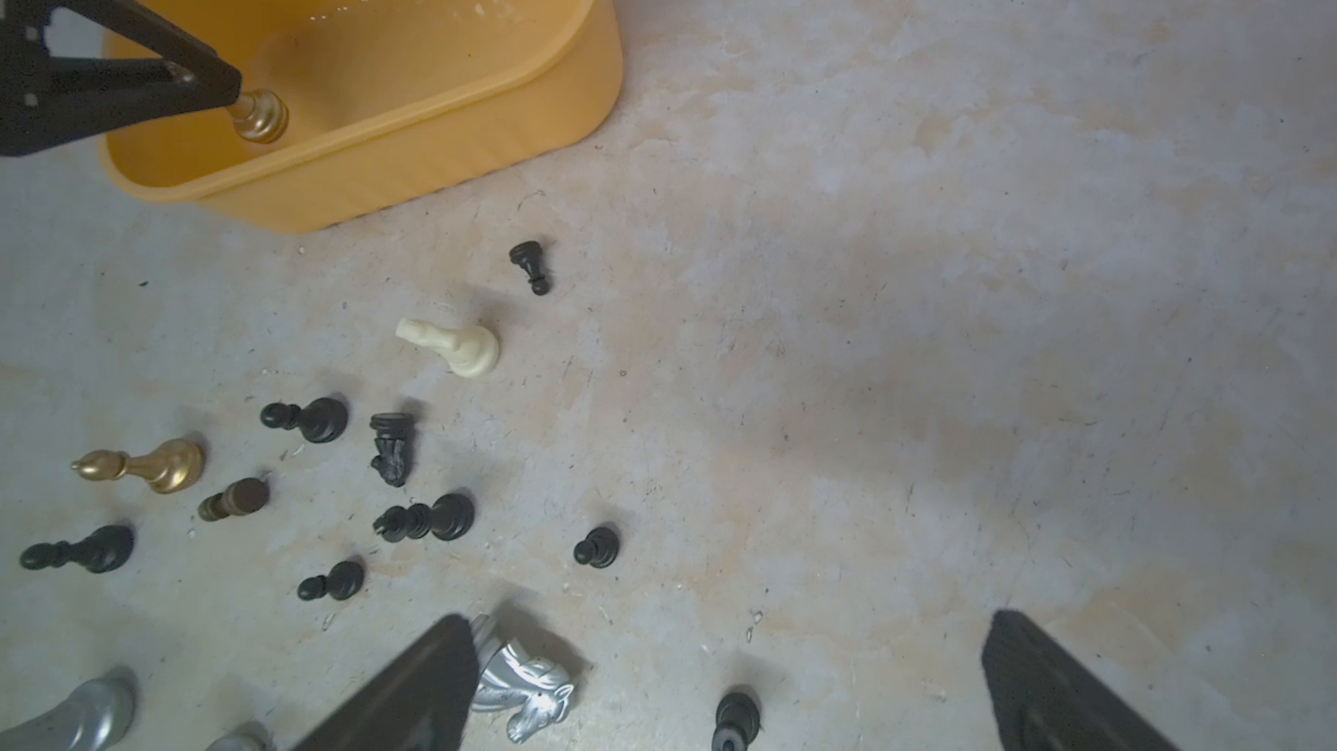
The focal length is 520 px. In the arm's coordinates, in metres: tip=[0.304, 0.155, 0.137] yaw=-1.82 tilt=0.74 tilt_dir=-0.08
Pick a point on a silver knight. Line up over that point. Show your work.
Silver knight: pixel (524, 691)
Where the gripper would land: (781, 532)
Gap right in the picture ≈ -0.100 m
Gap up in the picture ≈ -0.055 m
Picture right, in the arm's axes = (cos(yaw), sin(yaw)) = (cos(-1.82), sin(-1.82)) = (-0.247, -0.969)
Picture up, in the arm's axes = (-sin(yaw), cos(yaw)) = (0.969, -0.247)
Move = gap right × picture right + gap up × picture up = -0.100 × (-0.247, -0.969) + (-0.055) × (0.969, -0.247) = (-0.029, 0.110) m
New position = tip + move = (0.304, 0.155) + (-0.029, 0.110) = (0.275, 0.265) m
Length of the move = √((-0.029)² + 0.110²) = 0.114 m
Lined up before the move (within 0.02 m)? 0.114 ≥ 0.02, so no
